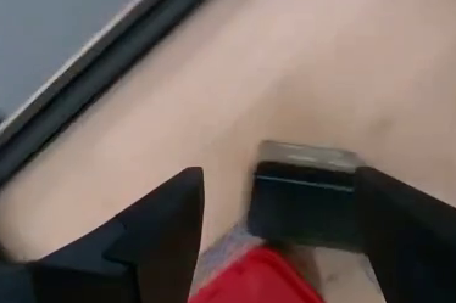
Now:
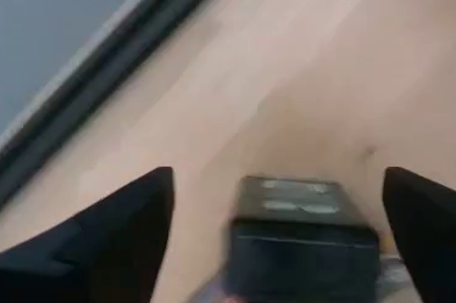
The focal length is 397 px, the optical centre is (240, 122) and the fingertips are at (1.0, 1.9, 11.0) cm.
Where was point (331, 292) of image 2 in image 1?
[339, 235]
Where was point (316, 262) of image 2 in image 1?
[328, 210]
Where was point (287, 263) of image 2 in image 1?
[304, 206]
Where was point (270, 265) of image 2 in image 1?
[288, 208]
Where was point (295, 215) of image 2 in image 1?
[316, 165]
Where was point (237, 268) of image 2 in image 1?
[259, 212]
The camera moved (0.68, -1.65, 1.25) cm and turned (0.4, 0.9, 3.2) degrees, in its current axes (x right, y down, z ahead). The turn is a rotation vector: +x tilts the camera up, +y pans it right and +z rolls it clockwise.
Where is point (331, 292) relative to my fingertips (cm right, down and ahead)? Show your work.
Same point in image 1: (339, 235)
Lens distortion: small
With the camera's turn undone = (339, 235) rotated by (-0.4, -0.9, -3.2) degrees = (339, 232)
Parallax in y = 232 - 292 = -60 px
Pixels from centre = 232 - 122 = 110 px
Depth = (focal length · move down - pixels from centre · move ahead) / parallax = (397 · (-1.65) - 110 · 1.25) / (-60) = (-655.05 - 137.5) / (-60) = -792.55 / (-60) = 13.2 cm
Right of the camera = (x - centre x) · depth / focal length = (331 - 240) · 13.2 / 397 = 3.0 cm
Down from the camera = (y - centre y) · depth / focal length = (292 - 122) · 13.2 / 397 = 5.7 cm
Offset = (right, down, depth) - fingertips = (3.0, 5.7, 13.2) - (1.0, 1.9, 11.0) = (2.0, 3.8, 2.2) cm
Would the fingertips close on that exact spot? no
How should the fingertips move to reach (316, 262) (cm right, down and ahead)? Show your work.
Same point in image 1: (328, 210)
Lens distortion: small
With the camera's turn undone = (328, 210) rotated by (-0.4, -0.9, -3.2) degrees = (326, 208)
Parallax in y = 208 - 262 = -54 px
Pixels from centre = 208 - 122 = 86 px
Depth = (focal length · move down - pixels from centre · move ahead) / parallax = (397 · (-1.65) - 86 · 1.25) / (-54) = (-655.05 - 107.5) / (-54) = -762.55 / (-54) = 14.1 cm
Right of the camera = (x - centre x) · depth / focal length = (316 - 240) · 14.1 / 397 = 2.7 cm
Down from the camera = (y - centre y) · depth / focal length = (262 - 122) · 14.1 / 397 = 5.0 cm
Offset = (right, down, depth) - fingertips = (2.7, 5.0, 14.1) - (1.0, 1.9, 11.0) = (1.7, 3.1, 3.1) cm
Would the fingertips close on that exact spot? no
